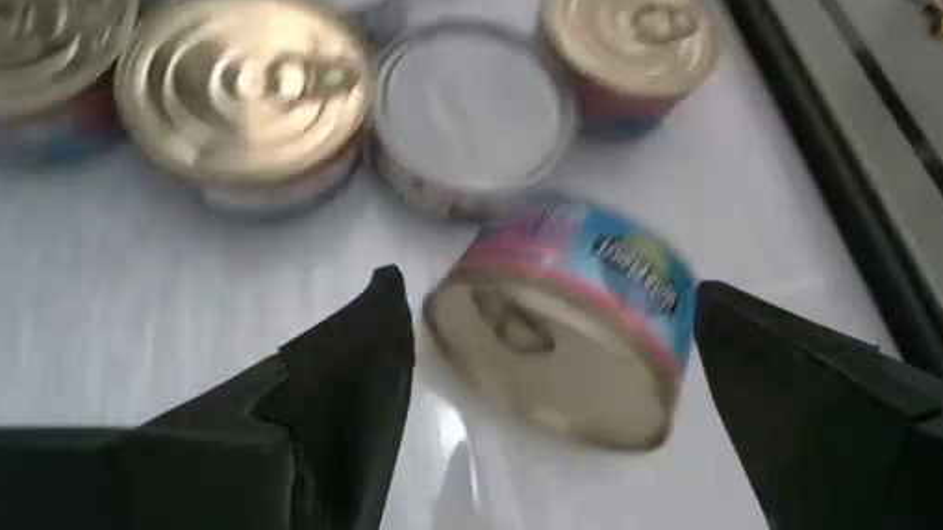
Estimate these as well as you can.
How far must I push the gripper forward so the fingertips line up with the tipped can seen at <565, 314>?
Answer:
The gripper's remaining advance to be level with the tipped can seen at <565, 314> is 0.046 m.
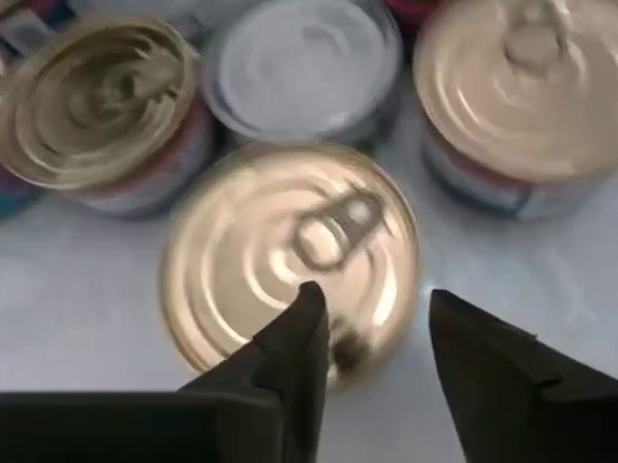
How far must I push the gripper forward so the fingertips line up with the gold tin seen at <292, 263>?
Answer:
The gripper's remaining advance to be level with the gold tin seen at <292, 263> is 0.027 m.
